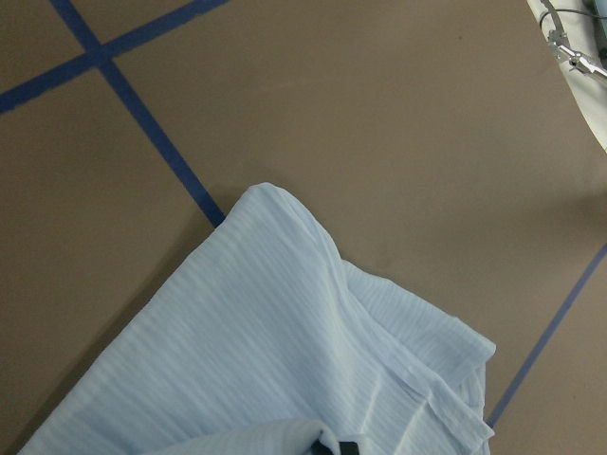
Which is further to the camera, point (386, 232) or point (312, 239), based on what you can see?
point (386, 232)

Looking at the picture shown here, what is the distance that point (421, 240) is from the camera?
35.4 centimetres

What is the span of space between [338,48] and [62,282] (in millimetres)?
245

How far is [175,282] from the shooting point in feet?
0.840

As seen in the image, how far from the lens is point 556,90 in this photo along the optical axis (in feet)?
1.497

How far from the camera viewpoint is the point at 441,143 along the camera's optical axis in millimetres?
373

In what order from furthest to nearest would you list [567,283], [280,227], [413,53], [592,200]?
[592,200] → [567,283] → [413,53] → [280,227]

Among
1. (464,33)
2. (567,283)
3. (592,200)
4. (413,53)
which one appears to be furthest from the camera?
(592,200)

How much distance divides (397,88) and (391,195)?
8.9 centimetres

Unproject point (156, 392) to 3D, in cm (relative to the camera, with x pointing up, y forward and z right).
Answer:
(-9.0, 24.4, -8.2)

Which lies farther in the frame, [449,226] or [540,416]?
[540,416]

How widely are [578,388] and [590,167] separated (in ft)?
0.758

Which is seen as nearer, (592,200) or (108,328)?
(108,328)

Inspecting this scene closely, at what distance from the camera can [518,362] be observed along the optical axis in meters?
0.394

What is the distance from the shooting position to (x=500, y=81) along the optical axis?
0.416m

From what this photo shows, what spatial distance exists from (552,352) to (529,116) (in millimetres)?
228

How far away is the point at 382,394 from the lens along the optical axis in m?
0.322

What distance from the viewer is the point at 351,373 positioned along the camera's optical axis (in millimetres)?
309

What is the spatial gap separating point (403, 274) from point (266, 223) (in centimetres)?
12.5

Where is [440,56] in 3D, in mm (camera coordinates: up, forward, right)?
(150, 381, 118)

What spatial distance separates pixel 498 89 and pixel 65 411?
0.423 metres

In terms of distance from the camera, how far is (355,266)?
0.322 meters

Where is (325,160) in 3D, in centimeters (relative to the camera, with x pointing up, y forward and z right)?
(5.0, 31.8, 1.6)
